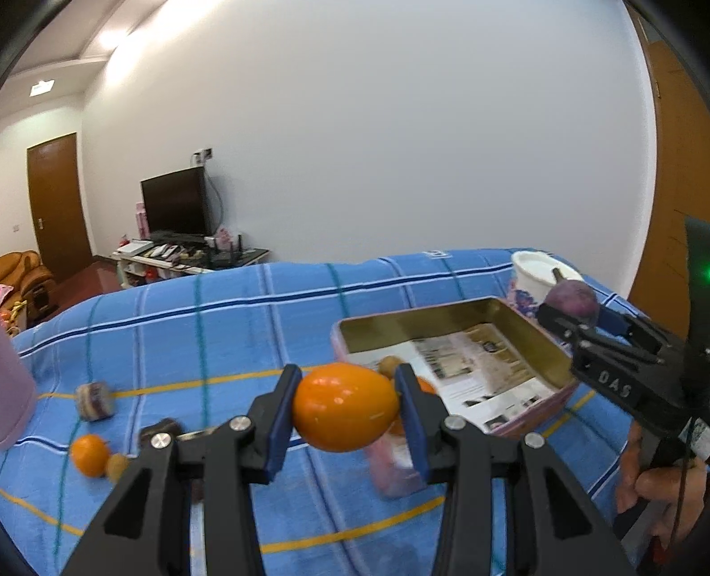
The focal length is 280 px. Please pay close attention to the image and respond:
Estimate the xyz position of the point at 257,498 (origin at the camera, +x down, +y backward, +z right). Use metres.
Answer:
(0.138, -0.132, -0.064)

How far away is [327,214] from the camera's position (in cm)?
135.3

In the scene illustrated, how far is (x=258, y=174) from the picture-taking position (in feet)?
4.508

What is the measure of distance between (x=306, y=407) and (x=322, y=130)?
1.364 m

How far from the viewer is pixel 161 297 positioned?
25.5cm

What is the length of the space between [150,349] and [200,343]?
0.061 m

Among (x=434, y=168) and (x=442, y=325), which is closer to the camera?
(x=442, y=325)

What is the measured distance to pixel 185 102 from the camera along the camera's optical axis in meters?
1.293

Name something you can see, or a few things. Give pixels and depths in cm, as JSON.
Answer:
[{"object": "egg-shaped fruit", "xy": [344, 412], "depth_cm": 8.5}]

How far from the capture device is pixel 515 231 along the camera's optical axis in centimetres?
106.6

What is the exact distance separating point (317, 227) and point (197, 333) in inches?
47.70

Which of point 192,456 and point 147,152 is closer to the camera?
point 192,456

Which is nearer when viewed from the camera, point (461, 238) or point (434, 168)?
point (434, 168)

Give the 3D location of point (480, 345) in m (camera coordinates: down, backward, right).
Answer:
(0.065, -0.285, 0.144)

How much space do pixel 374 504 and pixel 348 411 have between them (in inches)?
4.44

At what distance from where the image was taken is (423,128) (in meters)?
1.029

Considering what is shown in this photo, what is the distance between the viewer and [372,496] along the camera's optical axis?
0.467 feet

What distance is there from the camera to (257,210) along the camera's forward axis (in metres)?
1.471
